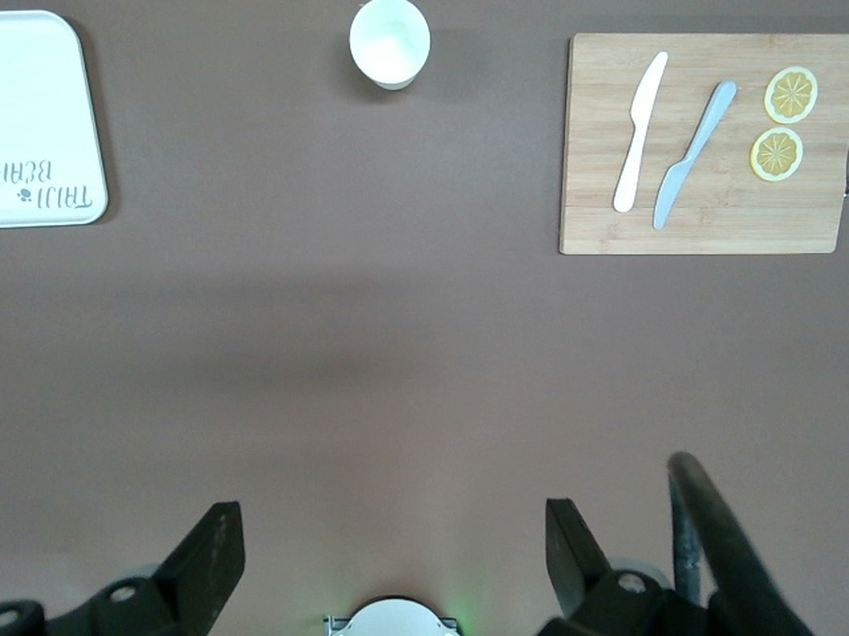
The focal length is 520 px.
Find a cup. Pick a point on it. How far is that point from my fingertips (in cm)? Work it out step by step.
Where the fingertips would meet: pixel (393, 506), depth ≈ 16.4 cm
Cup: pixel (390, 33), depth ≈ 53.9 cm
Forward = object depth - fingertip depth = 53.9 - 16.4 = 37.5 cm
Right of the fingertips ≈ -2.8 cm
Down from the fingertips ≈ -36.3 cm
Total distance = √(forward² + right² + down²) = √(37.5² + (-2.8)² + (-36.3)²) = 52.3 cm
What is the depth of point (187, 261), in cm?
60.3
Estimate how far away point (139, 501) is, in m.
0.669
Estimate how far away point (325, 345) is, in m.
0.628
